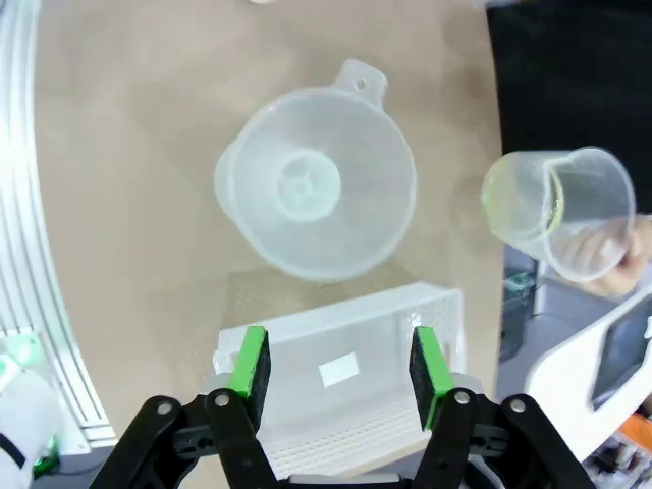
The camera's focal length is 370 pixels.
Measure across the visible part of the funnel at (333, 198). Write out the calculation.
True span ≈ 10.0 cm
Opposite edges: (279, 97), (371, 267)
Span in pixels = √((371 − 279)² + (267 − 97)²) = 193 px
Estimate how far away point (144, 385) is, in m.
0.38
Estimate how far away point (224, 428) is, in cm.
8.8
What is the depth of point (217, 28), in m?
0.33
